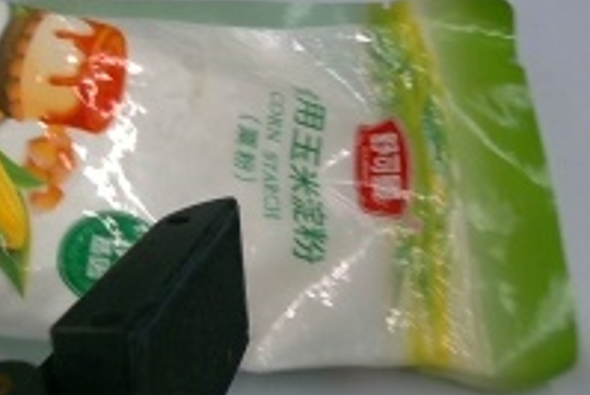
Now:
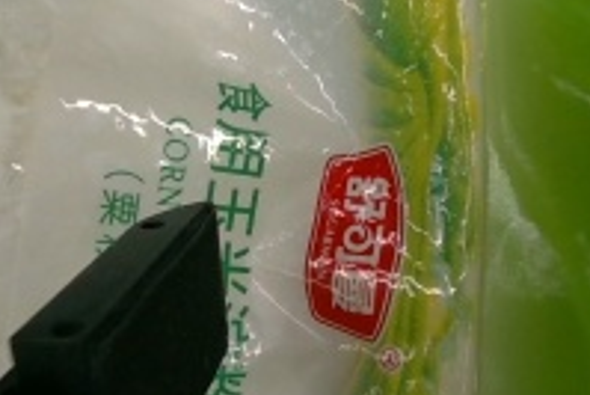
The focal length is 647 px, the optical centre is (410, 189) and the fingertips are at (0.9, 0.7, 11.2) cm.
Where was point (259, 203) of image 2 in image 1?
[322, 144]
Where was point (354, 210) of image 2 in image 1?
[377, 149]
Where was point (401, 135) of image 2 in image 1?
[398, 111]
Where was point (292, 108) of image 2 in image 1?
[334, 98]
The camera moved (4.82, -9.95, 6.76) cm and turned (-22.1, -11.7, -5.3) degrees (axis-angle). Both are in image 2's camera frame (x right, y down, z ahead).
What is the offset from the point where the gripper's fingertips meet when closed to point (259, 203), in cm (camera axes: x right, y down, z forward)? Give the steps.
In image 1: (322, 144)
Lens distortion: small
With the camera's turn undone = (322, 144) rotated by (22.1, 11.7, 5.3) degrees = (471, -130)
Disparity in y = -130 - 203 = -333 px
Pixels from centre = -130 - 189 = -319 px
Depth = (focal length * move down - pixels from centre * move ahead) / disparity = (647 * (-9.95) - (-319) * 6.76) / (-333) = (-6437.65 - (-2156.44)) / (-333) = -4281.21 / (-333) = 12.9 cm
Right of the camera = (x - centre x) * depth / focal length = (259 - 410) * 12.9 / 647 = -3.0 cm
Down from the camera = (y - centre y) * depth / focal length = (203 - 189) * 12.9 / 647 = 0.3 cm
Offset = (right, down, depth) - fingertips = (-3.0, 0.3, 12.9) - (0.9, 0.7, 11.2) = (-3.9, -0.4, 1.7) cm
Is that point where the fingertips would close? no
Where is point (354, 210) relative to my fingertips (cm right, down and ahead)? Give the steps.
In image 1: (377, 149)
Lens distortion: small
With the camera's turn undone = (377, 149) rotated by (22.1, 11.7, 5.3) degrees = (532, -121)
Disparity in y = -121 - 210 = -331 px
Pixels from centre = -121 - 189 = -310 px
Depth = (focal length * move down - pixels from centre * move ahead) / disparity = (647 * (-9.95) - (-310) * 6.76) / (-331) = (-6437.65 - (-2095.6)) / (-331) = -4342.05 / (-331) = 13.1 cm
Right of the camera = (x - centre x) * depth / focal length = (354 - 410) * 13.1 / 647 = -1.1 cm
Down from the camera = (y - centre y) * depth / focal length = (210 - 189) * 13.1 / 647 = 0.4 cm
Offset = (right, down, depth) - fingertips = (-1.1, 0.4, 13.1) - (0.9, 0.7, 11.2) = (-2.0, -0.3, 1.9) cm
Is that point where the fingertips would close? no
